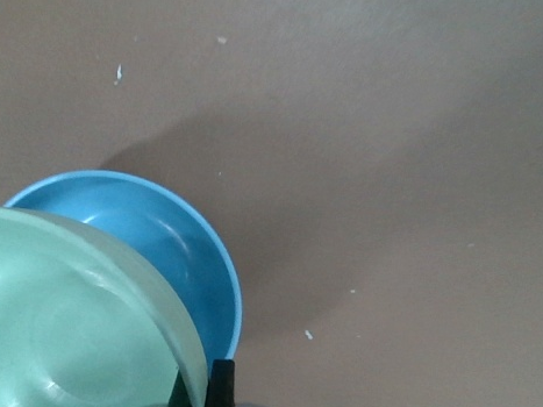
Any idea how far pixel <315, 155> is from the green bowl at pixel <14, 347>?
Roughly 17.3 centimeters.
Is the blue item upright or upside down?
Upright
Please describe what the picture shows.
The picture shows a pale green bowl partly covering a blue bowl on a plain brown surface scattered with a few small white specks, with a dark gripper part at the bottom edge.
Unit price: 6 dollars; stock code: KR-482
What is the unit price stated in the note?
The stated unit price is 6 dollars.
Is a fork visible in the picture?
No, there is no fork visible.
